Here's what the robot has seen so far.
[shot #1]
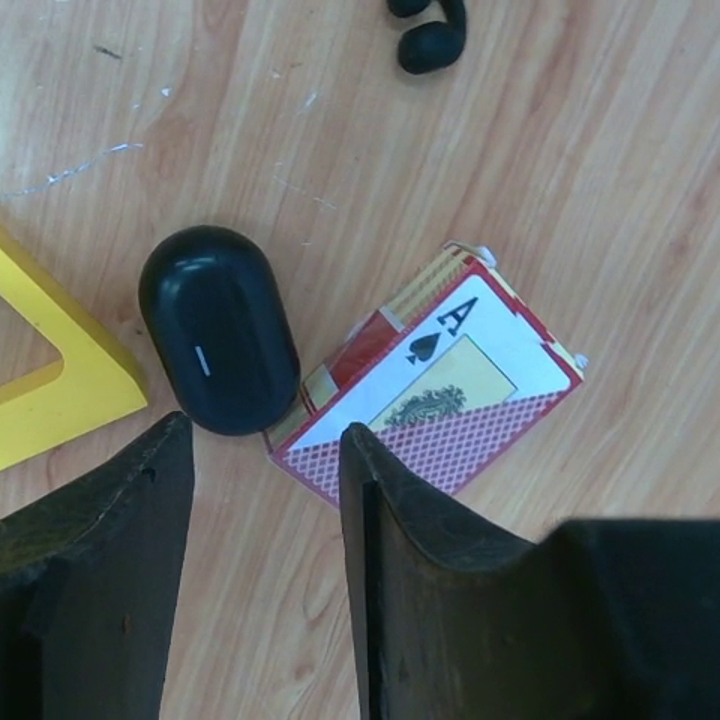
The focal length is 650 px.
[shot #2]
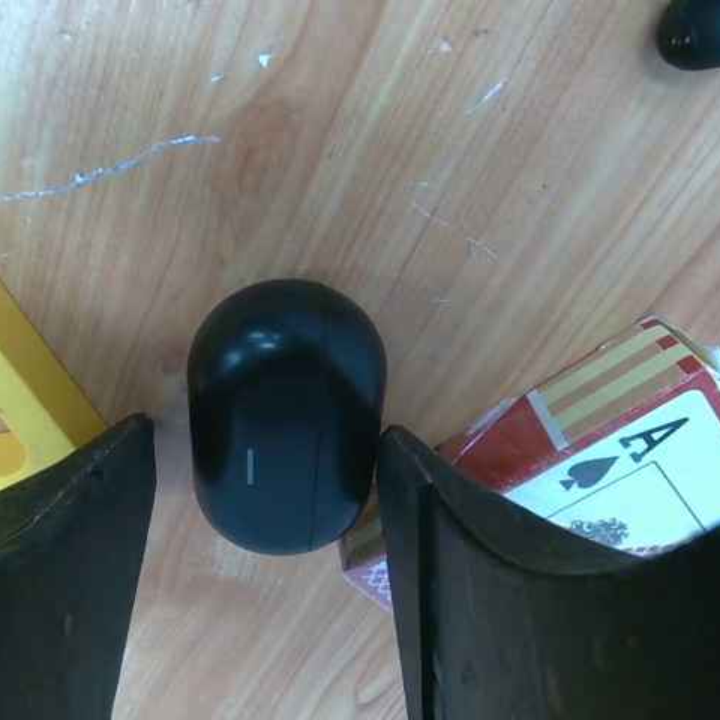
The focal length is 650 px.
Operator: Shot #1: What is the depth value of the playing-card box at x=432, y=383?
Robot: 0.206 m.
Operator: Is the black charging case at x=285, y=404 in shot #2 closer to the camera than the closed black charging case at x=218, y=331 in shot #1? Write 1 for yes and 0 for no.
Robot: 1
